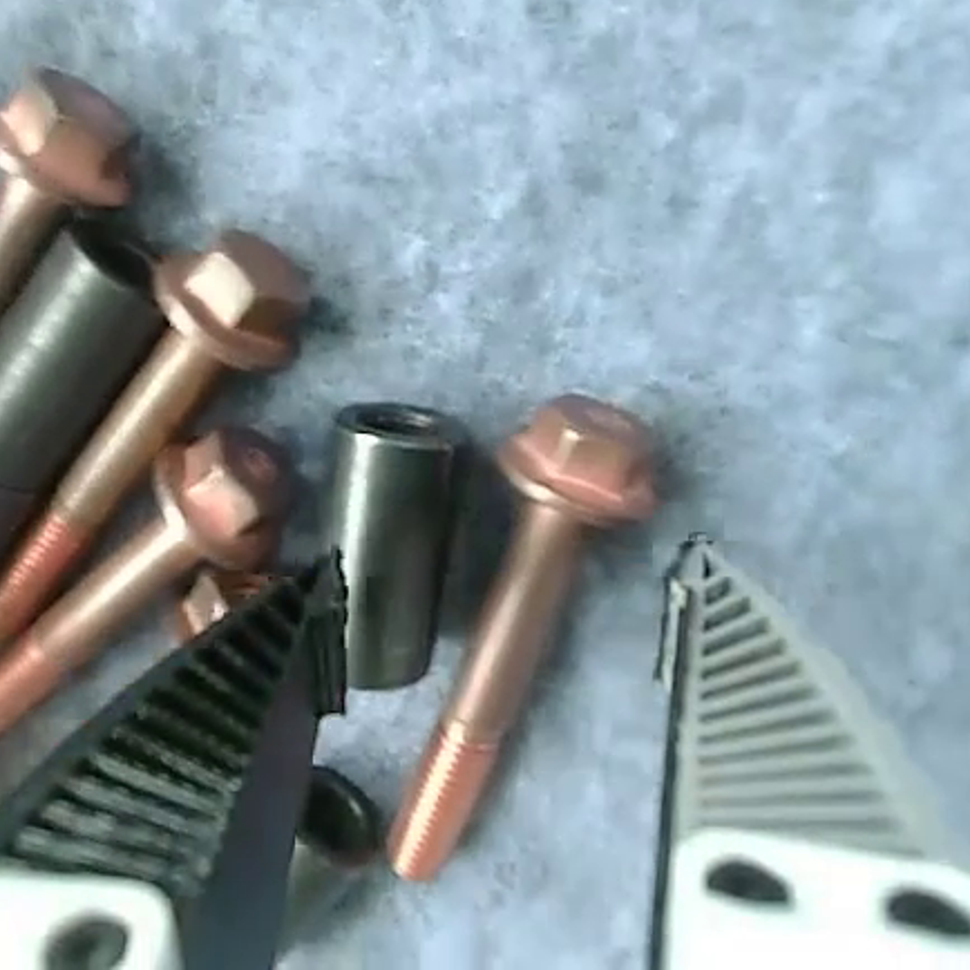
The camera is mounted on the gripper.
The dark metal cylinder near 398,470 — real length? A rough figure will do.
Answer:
Around 37 millimeters, longest side.
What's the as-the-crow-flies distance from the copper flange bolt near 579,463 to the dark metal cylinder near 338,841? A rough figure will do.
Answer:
Best guess: 67 millimeters.
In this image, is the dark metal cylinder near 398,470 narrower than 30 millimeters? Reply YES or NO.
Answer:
YES
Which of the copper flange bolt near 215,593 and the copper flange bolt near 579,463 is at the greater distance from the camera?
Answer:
Farther: the copper flange bolt near 215,593
